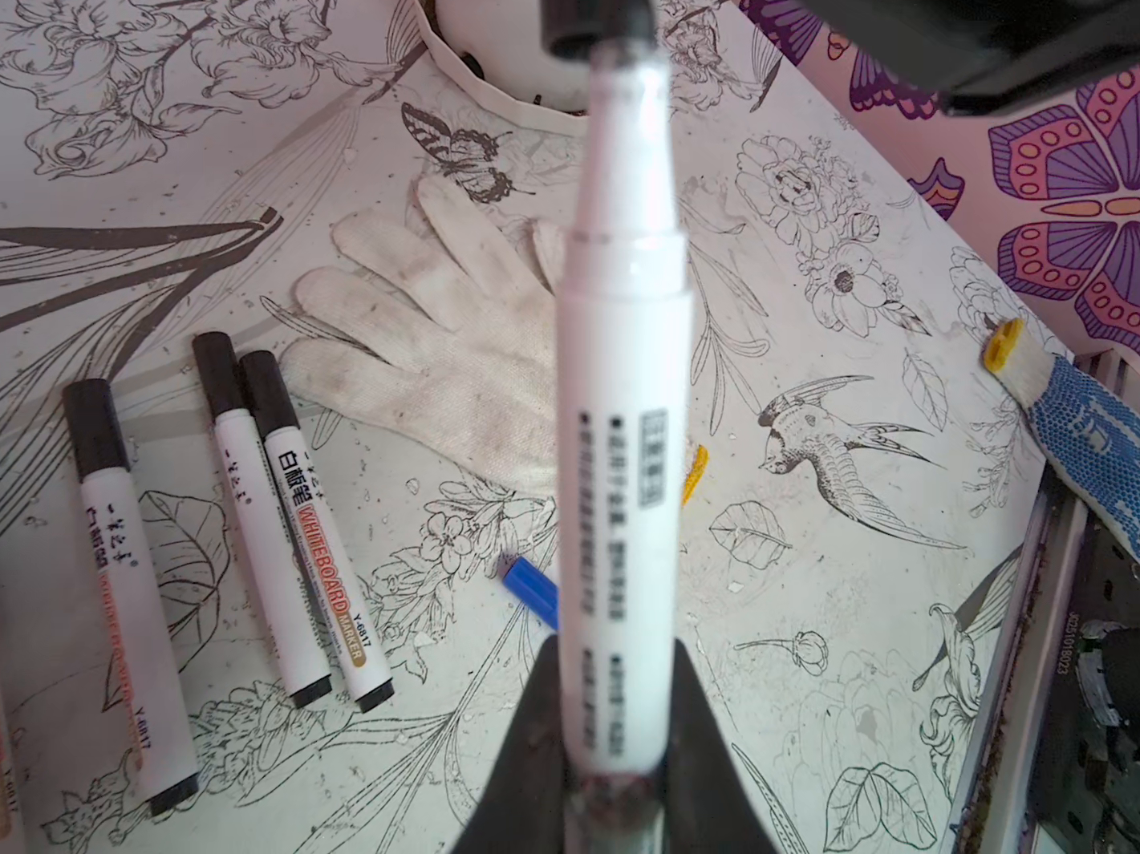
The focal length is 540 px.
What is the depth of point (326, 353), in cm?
24.2
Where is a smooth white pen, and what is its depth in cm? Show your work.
Pixel: (622, 325)
Edges: (557, 371), (688, 375)
Size in the image = sqrt((688 - 557)^2 + (375 - 371)^2) = 131 px
Actual size: about 1.2 cm
Depth = focal length * actual size / size in the image = 540 * 1.2 / 131 = 4.9 cm
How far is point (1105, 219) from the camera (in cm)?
46.3
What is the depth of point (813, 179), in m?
0.444
